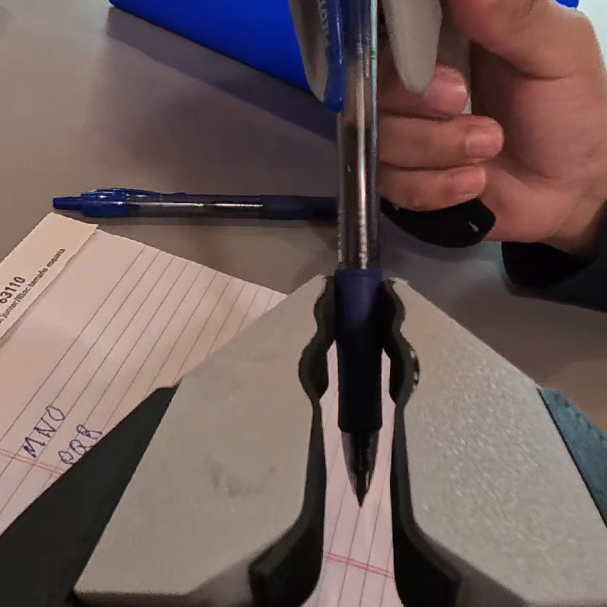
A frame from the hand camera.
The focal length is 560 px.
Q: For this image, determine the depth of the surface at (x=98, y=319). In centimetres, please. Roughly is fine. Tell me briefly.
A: The surface at (x=98, y=319) sits 22 cm from the camera.
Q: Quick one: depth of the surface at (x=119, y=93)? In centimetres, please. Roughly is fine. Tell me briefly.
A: From the viewpoint of this photo, the surface at (x=119, y=93) is 33 cm away.
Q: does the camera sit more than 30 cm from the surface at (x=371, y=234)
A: Nope.
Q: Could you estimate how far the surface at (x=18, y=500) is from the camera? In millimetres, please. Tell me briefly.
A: In camera coordinates, the surface at (x=18, y=500) has a depth of 176 mm.
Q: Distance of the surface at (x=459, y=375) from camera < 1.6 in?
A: Nope.
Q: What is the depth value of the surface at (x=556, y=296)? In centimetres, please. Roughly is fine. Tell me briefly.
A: Seen from the camera, the surface at (x=556, y=296) lies at a depth of 28 cm.
